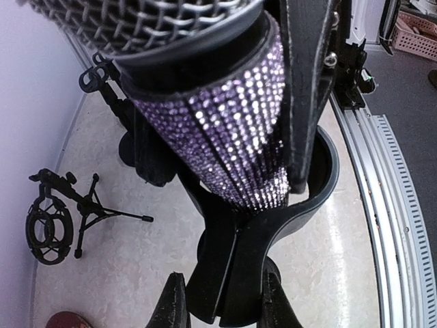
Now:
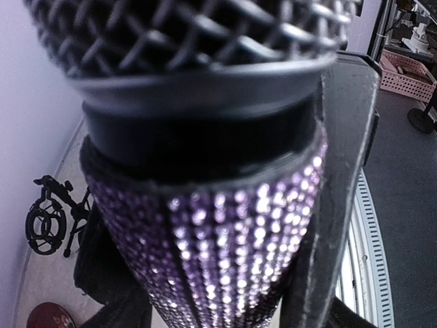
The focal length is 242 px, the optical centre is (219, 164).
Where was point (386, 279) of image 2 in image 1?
[427, 251]
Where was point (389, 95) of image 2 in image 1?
[407, 56]
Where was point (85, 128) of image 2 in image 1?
[85, 111]
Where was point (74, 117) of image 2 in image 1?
[72, 101]
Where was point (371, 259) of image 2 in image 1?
[413, 231]
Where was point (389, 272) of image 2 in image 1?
[430, 244]
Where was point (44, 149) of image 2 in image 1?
[41, 140]
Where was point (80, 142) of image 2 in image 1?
[81, 125]
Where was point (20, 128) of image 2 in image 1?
[11, 120]
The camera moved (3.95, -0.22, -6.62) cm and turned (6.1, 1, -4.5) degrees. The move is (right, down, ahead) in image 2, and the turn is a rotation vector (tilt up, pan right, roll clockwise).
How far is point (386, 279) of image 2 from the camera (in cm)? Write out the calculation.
In image 1: (427, 251)
Lens distortion: too large to triangulate
Depth: about 37.1 cm
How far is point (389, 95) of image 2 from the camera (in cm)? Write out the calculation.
In image 1: (407, 56)
Lens distortion: too large to triangulate
Depth: about 69.6 cm
